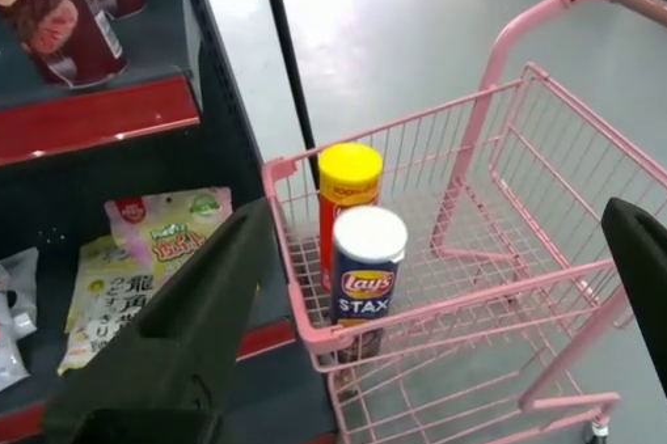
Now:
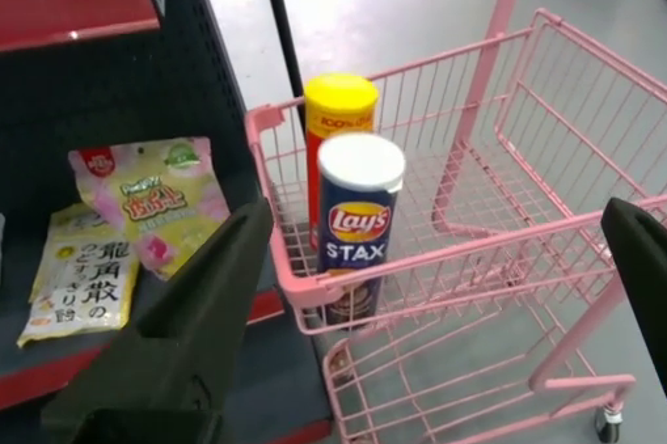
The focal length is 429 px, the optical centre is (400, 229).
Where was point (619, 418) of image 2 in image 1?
[605, 431]
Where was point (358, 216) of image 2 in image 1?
[366, 280]
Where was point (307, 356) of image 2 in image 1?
[313, 373]
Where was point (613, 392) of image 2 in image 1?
[600, 407]
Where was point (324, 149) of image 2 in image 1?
[338, 225]
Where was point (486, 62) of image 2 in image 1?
[480, 110]
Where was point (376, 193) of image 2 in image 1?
[382, 264]
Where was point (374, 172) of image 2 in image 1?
[380, 246]
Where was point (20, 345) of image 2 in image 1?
[60, 373]
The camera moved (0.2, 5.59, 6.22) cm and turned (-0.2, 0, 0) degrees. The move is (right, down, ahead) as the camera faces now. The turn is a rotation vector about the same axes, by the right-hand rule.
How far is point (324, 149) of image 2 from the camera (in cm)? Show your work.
Match in image 1: (338, 225)
Lens distortion: small
With the camera's turn undone = (338, 225) rotated by (0.2, 0, 0) degrees = (338, 224)
Shift in y = 224 - 149 = 75 px
Pixels from centre = 224 - 229 = -5 px
Depth = (focal length * move down - pixels from centre * move ahead) / shift = (429 * 5.59 - (-5) * 6.22) / 75 = (2398.11 - (-31.1)) / 75 = 2429.21 / 75 = 32.4 cm
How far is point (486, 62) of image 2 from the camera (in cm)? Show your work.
Match in image 1: (480, 110)
Lens distortion: small
With the camera's turn undone = (480, 110) rotated by (0.2, 0, 0) degrees = (480, 108)
Shift in y = 108 - 62 = 46 px
Pixels from centre = 108 - 229 = -121 px
Depth = (focal length * move down - pixels from centre * move ahead) / shift = (429 * 5.59 - (-121) * 6.22) / 46 = (2398.11 - (-752.62)) / 46 = 3150.73 / 46 = 68.5 cm
